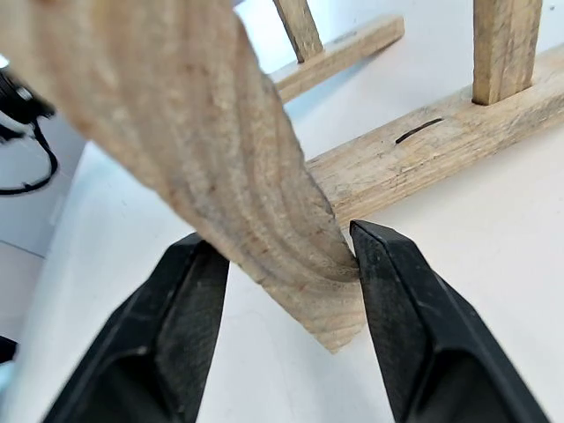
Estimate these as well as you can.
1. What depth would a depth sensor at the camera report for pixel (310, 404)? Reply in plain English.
The photo places pixel (310, 404) at a depth of 10.9 cm.
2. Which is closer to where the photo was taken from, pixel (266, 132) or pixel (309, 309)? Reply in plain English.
Weighing pixel (266, 132) against pixel (309, 309) for camera distance, the nearer is pixel (266, 132).
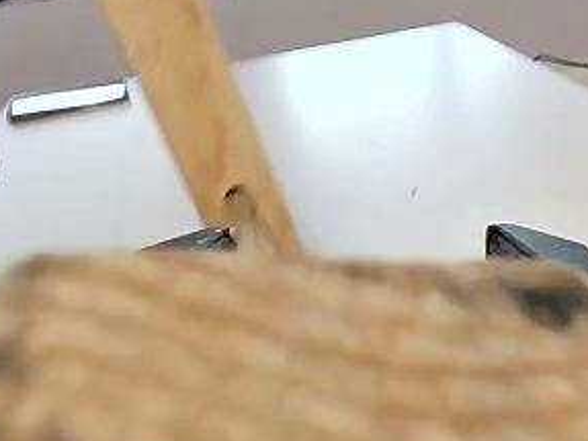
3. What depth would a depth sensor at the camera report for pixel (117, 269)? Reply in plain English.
The photo places pixel (117, 269) at a depth of 7.8 cm.
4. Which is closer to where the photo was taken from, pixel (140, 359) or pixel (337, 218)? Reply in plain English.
Weighing pixel (140, 359) against pixel (337, 218) for camera distance, the nearer is pixel (140, 359).
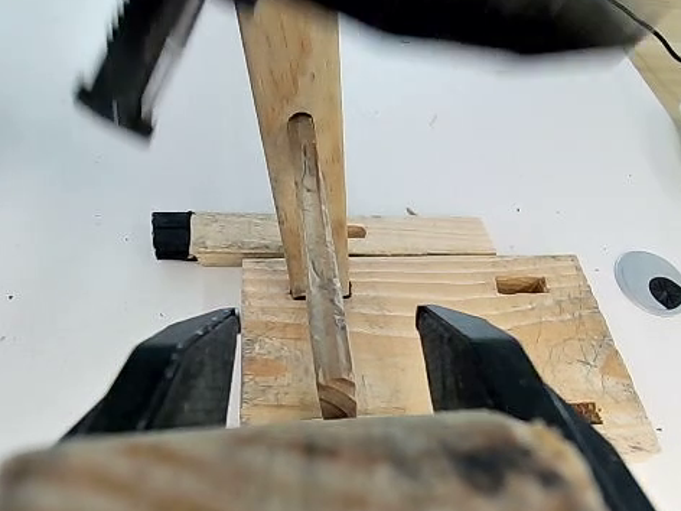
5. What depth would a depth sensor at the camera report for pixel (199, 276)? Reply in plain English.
The photo places pixel (199, 276) at a depth of 28.4 cm.
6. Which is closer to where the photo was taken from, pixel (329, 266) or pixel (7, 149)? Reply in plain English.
Weighing pixel (329, 266) against pixel (7, 149) for camera distance, the nearer is pixel (329, 266).
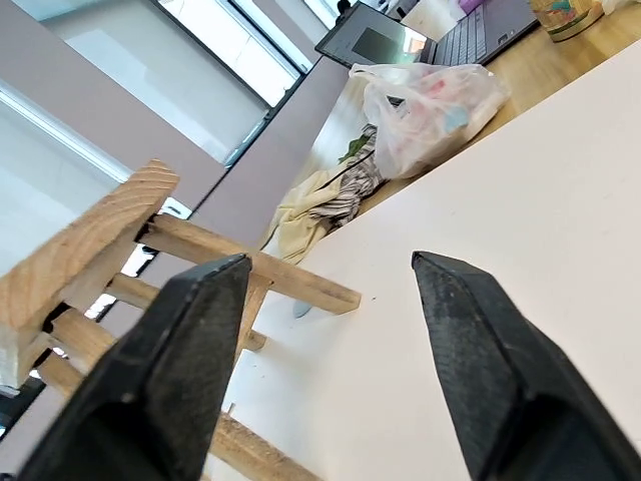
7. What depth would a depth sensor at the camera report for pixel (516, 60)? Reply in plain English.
The photo places pixel (516, 60) at a depth of 42.5 cm.
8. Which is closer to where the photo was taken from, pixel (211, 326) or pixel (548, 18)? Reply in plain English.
Weighing pixel (211, 326) against pixel (548, 18) for camera distance, the nearer is pixel (211, 326).
